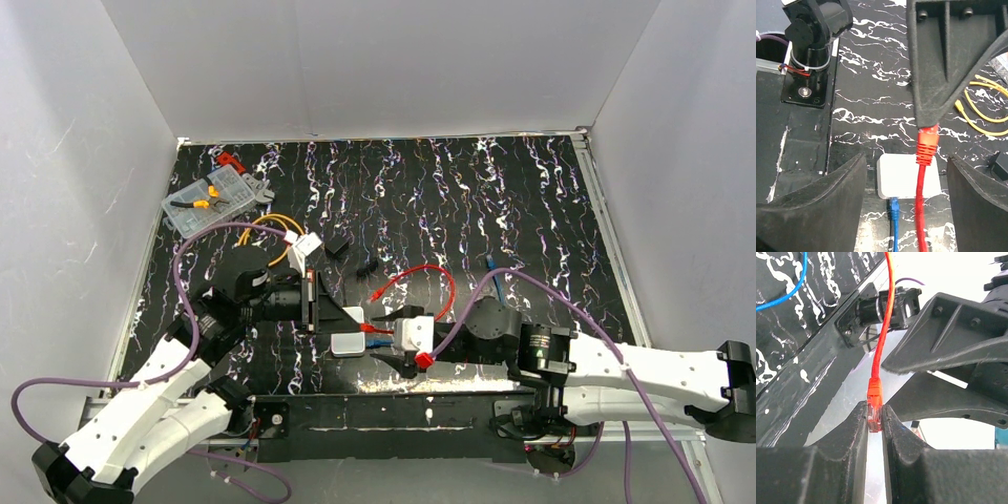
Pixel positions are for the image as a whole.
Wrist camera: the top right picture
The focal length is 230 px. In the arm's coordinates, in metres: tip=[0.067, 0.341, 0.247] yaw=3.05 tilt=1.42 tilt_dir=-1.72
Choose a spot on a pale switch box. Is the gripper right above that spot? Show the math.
Pale switch box: pixel (895, 178)
Where the gripper would land: (844, 214)
Gap right in the picture ~ 0.069 m
Gap up in the picture ~ 0.055 m
Picture right, in the arm's axes = (cos(yaw), sin(yaw)) = (cos(3.05), sin(3.05)) = (-0.996, 0.091)
Picture up, in the arm's axes = (-sin(yaw), cos(yaw)) = (-0.091, -0.996)
Move = gap right * picture right + gap up * picture up = 0.069 * (-0.996, 0.091) + 0.055 * (-0.091, -0.996) = (-0.074, -0.049) m
New position = tip + move = (0.067, 0.341) + (-0.074, -0.049) = (-0.007, 0.292) m
Length of the move = sqrt((-0.074)**2 + (-0.049)**2) = 0.089 m
Lined up (within 0.02 m)? 0.089 >= 0.02, so no
